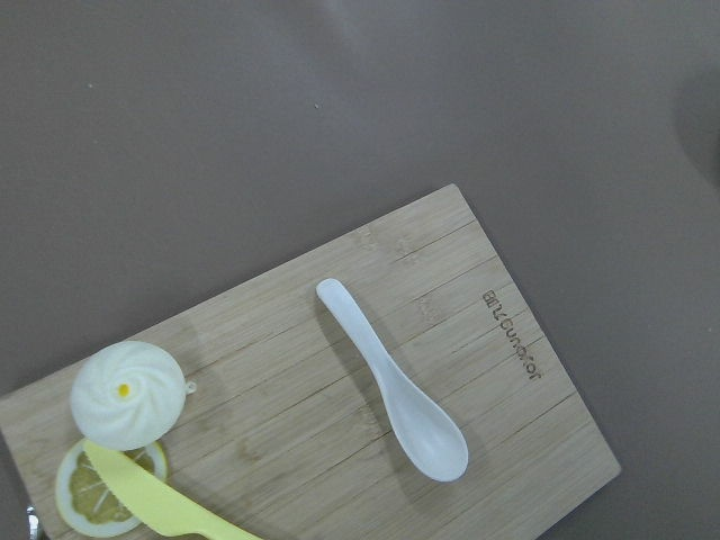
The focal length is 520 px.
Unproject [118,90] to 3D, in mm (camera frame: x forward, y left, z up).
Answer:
(367, 170, 128)

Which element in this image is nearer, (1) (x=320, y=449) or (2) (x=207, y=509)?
(2) (x=207, y=509)

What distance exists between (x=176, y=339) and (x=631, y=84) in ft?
1.460

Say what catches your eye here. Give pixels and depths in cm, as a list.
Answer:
- white bun [122, 394]: 27.1 cm

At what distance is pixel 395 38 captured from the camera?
430mm

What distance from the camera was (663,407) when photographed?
0.402 metres

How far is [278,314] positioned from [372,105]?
0.184m

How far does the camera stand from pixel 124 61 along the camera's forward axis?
1.225ft

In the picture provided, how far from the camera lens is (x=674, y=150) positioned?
467mm

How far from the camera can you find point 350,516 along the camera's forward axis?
318mm

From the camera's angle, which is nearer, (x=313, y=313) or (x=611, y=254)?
(x=313, y=313)

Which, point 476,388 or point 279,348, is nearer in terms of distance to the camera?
point 279,348

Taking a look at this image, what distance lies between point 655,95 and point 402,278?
0.314 meters

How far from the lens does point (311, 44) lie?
0.411 metres

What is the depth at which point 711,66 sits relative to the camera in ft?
1.654

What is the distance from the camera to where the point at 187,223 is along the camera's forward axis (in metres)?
0.356

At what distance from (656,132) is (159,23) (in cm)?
42.6

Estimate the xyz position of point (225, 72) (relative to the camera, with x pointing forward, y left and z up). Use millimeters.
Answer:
(389, 100, 149)
